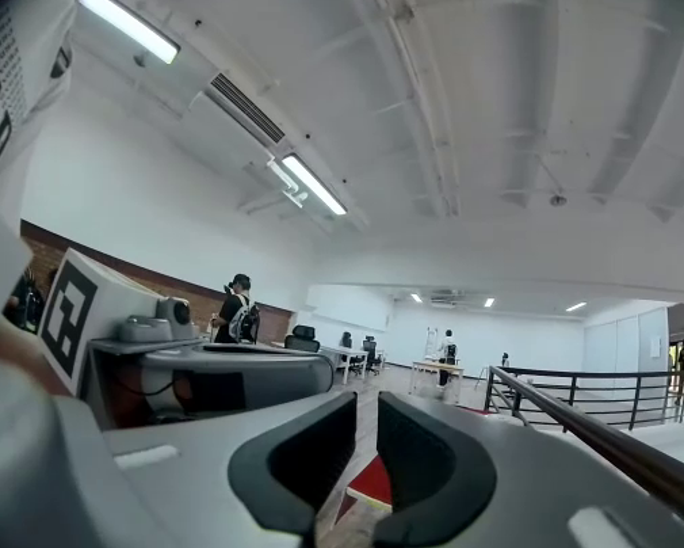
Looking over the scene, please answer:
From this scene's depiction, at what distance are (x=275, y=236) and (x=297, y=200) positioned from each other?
4.207 ft

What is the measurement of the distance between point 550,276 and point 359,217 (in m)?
3.08

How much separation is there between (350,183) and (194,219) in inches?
87.54

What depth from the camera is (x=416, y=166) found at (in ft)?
7.81

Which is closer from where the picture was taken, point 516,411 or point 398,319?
point 516,411

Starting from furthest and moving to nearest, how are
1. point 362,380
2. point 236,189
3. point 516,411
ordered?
point 362,380, point 236,189, point 516,411

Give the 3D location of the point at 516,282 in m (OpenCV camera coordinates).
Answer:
(2.372, 0.069, 2.192)

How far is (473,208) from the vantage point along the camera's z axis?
9.253 feet

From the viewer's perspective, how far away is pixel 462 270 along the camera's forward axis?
266.2 centimetres

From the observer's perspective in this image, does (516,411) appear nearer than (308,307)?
Yes

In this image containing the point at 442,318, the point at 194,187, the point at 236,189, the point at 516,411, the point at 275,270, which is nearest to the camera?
the point at 516,411

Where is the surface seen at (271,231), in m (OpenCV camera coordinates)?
(-1.240, -0.757, 3.525)

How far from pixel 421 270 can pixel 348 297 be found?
2.68 m

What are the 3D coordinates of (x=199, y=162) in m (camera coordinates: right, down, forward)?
(-2.007, -1.587, 2.444)

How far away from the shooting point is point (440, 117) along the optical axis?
1682mm

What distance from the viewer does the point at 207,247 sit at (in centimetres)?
265.6

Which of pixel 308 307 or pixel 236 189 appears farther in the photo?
pixel 308 307

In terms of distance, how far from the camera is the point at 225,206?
283.7 cm

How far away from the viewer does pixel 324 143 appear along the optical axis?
2.31 m

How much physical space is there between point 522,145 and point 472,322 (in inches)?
199.38

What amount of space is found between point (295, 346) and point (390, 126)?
286.9cm

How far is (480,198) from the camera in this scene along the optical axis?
2631 mm

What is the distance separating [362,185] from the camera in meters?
2.89
